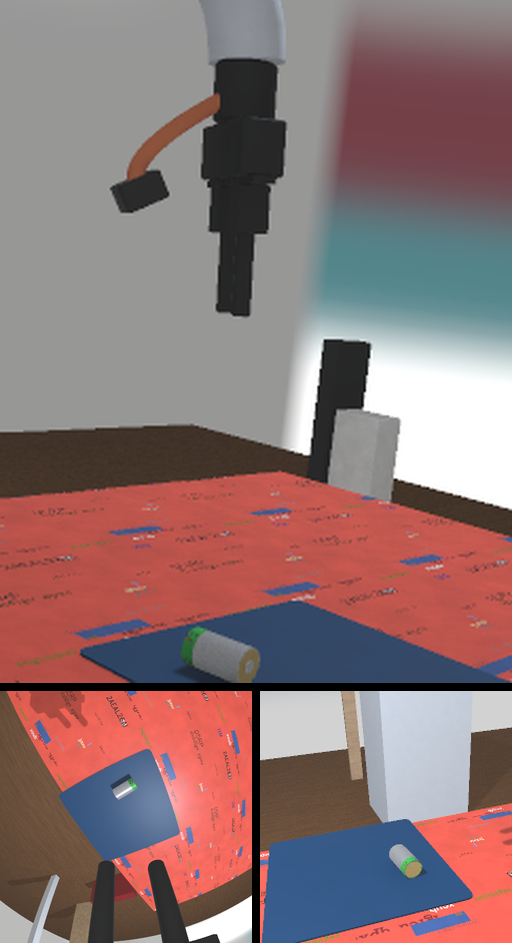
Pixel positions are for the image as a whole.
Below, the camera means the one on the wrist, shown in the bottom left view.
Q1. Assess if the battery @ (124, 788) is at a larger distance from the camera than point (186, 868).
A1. no

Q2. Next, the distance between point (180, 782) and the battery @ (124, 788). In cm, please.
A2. 17.0 centimetres

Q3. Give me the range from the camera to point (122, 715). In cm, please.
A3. 30.6 centimetres

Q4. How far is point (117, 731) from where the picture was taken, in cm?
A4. 32.6 centimetres

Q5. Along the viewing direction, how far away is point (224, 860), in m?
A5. 0.571 metres

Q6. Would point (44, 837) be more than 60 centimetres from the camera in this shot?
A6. yes

